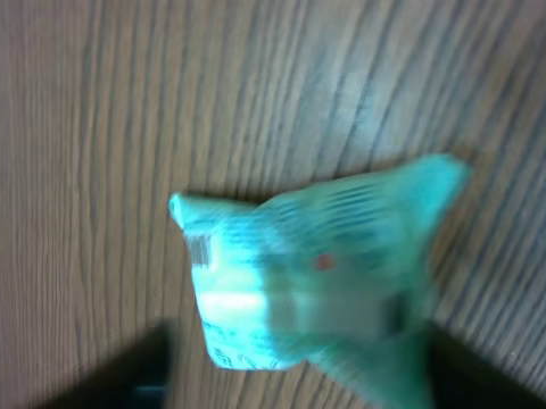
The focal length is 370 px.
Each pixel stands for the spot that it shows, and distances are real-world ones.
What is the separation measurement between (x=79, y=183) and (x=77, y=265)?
0.05 m

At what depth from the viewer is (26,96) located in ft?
0.70

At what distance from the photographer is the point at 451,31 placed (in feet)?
0.40

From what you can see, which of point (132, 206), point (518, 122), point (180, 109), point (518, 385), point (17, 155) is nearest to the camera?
point (518, 385)

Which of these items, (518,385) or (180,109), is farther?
(180,109)

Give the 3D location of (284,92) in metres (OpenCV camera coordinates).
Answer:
(0.005, -0.046, 0.151)

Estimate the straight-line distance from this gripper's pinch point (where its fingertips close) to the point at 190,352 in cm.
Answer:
13.4

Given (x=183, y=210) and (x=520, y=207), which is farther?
(x=183, y=210)

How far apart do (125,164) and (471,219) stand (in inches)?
6.46

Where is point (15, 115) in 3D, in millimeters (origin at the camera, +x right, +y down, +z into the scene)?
(-147, -51, 220)

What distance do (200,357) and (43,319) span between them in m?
0.12

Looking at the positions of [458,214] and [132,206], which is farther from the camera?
[132,206]

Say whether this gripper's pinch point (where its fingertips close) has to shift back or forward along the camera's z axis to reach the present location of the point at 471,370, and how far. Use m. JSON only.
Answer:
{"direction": "back", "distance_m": 0.025}

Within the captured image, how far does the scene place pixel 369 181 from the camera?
0.14 metres

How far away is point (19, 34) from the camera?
20.3 centimetres

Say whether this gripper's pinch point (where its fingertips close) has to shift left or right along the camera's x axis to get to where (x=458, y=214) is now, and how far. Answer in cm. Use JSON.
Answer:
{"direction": "right", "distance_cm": 6.4}

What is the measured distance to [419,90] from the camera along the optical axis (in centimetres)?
13.0

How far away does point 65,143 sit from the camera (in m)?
0.21

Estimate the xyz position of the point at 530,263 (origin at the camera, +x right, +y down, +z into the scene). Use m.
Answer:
(0.094, 0.021, 0.128)

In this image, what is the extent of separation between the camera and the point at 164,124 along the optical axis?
179 millimetres

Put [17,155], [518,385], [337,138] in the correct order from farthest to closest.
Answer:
1. [17,155]
2. [337,138]
3. [518,385]

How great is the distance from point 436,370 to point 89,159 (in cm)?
19.3

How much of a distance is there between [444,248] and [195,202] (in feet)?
0.36

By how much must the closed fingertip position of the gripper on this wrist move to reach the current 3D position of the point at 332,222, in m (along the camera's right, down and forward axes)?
(0.015, -0.028, 0.032)

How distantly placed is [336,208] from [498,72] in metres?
0.07

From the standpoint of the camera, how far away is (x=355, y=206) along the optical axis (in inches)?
5.08

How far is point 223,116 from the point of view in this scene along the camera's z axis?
0.17 metres
